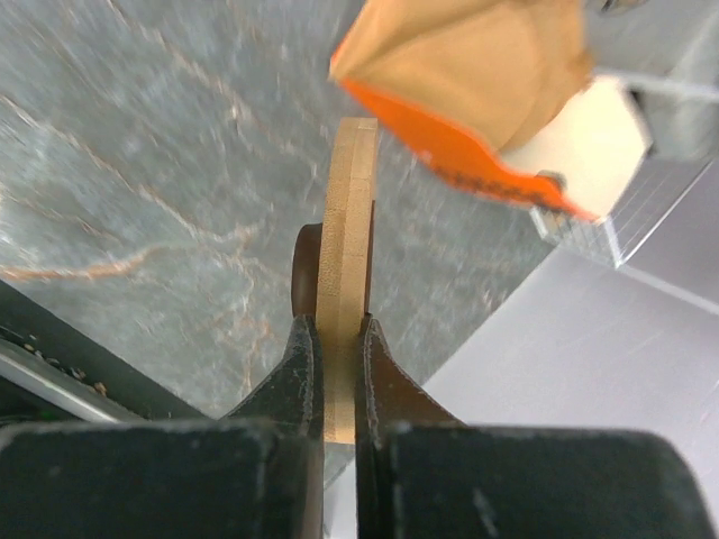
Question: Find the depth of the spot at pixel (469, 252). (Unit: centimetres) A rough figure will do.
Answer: Around 43 centimetres

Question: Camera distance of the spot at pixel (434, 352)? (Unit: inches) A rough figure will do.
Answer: Around 18 inches

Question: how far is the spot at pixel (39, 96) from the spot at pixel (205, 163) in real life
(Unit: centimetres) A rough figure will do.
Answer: Around 9 centimetres

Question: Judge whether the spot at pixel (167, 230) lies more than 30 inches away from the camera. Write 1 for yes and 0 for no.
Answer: 0

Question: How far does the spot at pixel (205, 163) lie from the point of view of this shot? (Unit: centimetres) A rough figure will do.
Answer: Around 28 centimetres

